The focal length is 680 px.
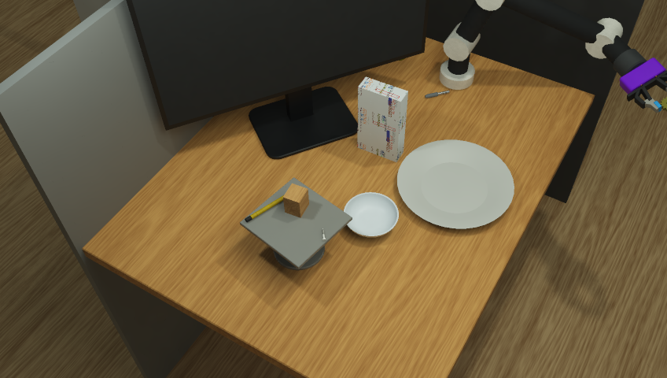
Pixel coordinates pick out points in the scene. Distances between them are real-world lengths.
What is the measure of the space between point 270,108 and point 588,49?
28.50 inches

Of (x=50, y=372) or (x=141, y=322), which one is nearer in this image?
(x=141, y=322)

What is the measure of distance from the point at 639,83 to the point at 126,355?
1498 millimetres

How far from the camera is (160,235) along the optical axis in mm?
1368

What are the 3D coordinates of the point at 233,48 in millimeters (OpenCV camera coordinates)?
(-195, -273, 1326)

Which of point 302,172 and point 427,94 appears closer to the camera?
point 302,172

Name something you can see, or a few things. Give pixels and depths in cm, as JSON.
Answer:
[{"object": "block", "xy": [296, 200], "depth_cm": 123.7}, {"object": "bowl", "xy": [371, 214], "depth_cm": 138.4}, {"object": "plate", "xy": [455, 183], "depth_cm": 143.0}, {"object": "pen", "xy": [264, 209], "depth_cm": 127.4}]

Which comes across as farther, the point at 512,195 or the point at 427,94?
the point at 427,94

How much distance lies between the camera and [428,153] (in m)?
1.47

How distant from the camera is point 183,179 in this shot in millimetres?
1463

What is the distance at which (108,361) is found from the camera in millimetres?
1925

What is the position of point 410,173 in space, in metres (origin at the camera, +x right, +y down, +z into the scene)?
(0.164, -0.032, 1.440)

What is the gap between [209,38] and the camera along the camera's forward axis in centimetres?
128.8

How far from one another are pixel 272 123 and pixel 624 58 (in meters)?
0.77

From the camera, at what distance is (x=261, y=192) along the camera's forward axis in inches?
56.44

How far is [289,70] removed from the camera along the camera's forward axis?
142.4 centimetres

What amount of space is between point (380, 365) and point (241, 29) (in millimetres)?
671

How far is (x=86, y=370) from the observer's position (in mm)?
1910
